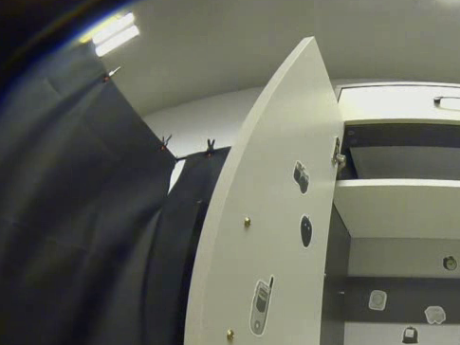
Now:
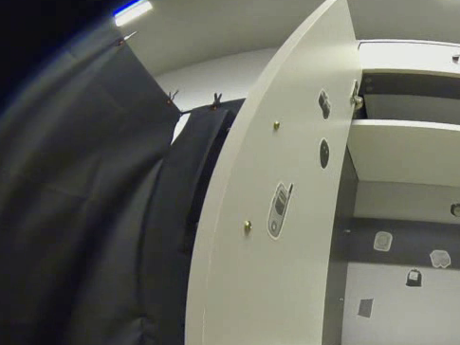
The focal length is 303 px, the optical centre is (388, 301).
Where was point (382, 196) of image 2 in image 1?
[375, 253]
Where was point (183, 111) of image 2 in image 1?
[178, 157]
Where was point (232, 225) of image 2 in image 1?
[215, 332]
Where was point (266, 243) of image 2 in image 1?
[250, 342]
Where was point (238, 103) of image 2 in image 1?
[227, 155]
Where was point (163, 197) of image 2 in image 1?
[163, 250]
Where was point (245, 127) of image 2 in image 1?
[212, 238]
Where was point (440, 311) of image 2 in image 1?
out of view
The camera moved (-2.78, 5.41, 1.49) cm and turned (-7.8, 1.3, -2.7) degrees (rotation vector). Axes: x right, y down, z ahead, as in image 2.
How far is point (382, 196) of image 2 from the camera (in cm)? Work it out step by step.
Match in image 1: (375, 253)
Lens distortion: too large to triangulate
Estimated depth ≈ 72.6 cm
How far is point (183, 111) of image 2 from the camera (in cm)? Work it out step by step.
Match in image 1: (178, 157)
Lens distortion: too large to triangulate
Estimated depth ≈ 86.8 cm
